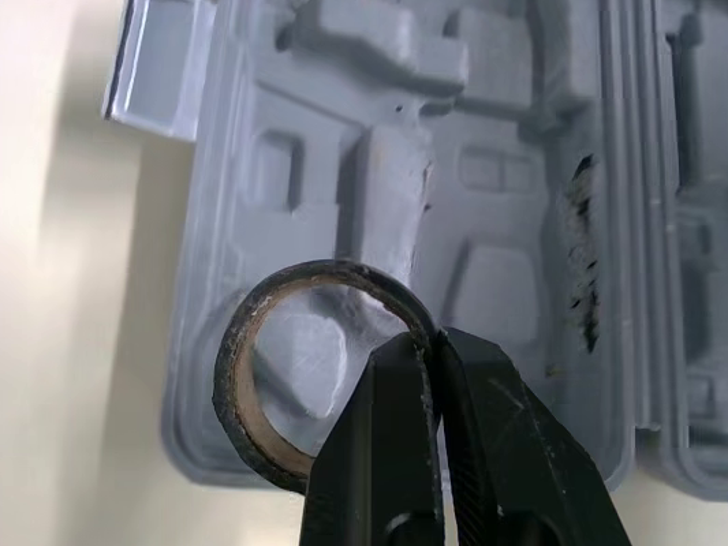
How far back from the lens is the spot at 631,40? 6.8 in
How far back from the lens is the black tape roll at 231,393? 3.8 in
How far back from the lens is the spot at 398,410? 2.7 in
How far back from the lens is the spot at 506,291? 6.0 in
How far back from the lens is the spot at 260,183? 5.5 in
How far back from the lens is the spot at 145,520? 5.0 in
